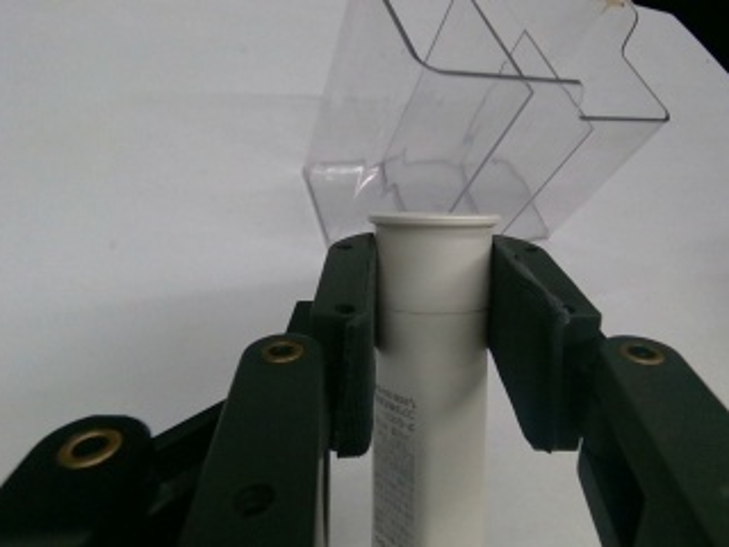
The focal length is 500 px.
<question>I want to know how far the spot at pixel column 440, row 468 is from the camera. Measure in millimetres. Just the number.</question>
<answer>101</answer>
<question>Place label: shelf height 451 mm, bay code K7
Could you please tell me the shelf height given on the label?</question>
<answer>451 mm</answer>
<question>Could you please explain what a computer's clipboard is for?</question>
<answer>It temporarily holds copied or cut content so that it can be pasted elsewhere.</answer>
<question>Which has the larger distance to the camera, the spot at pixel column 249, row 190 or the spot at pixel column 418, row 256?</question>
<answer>spot at pixel column 249, row 190</answer>
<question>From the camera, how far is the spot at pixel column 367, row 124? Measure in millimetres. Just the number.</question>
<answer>168</answer>
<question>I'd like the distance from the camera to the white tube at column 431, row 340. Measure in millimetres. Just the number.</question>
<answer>98</answer>
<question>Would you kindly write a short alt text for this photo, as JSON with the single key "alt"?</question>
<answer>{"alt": "Black gripper jaws holding a white tube near a clear plastic container"}</answer>
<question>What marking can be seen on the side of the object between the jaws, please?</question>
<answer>Small printed text</answer>
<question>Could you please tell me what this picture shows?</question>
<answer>A black gripper is holding a white cylindrical tube in front of a clear plastic container on a plain white surface.</answer>
